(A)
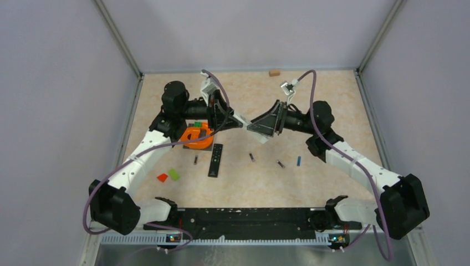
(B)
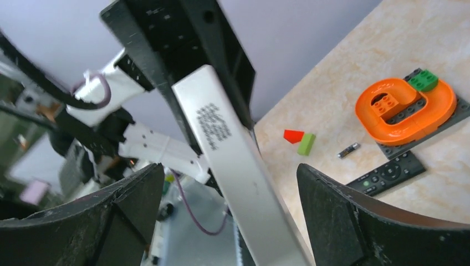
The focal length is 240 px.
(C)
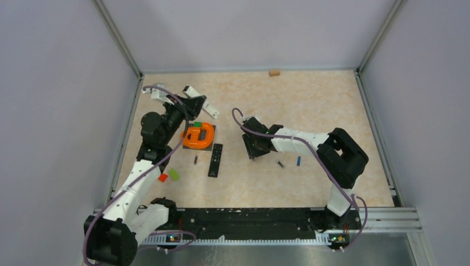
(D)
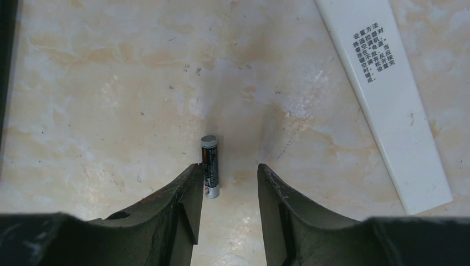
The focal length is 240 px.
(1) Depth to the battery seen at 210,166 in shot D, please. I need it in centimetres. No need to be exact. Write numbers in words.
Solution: fifteen centimetres
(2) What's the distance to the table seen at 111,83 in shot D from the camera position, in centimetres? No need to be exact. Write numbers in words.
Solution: fourteen centimetres
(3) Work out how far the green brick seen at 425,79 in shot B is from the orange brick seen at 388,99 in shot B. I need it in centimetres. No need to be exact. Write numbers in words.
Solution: six centimetres
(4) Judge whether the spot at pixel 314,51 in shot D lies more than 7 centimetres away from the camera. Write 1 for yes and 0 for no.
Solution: 1
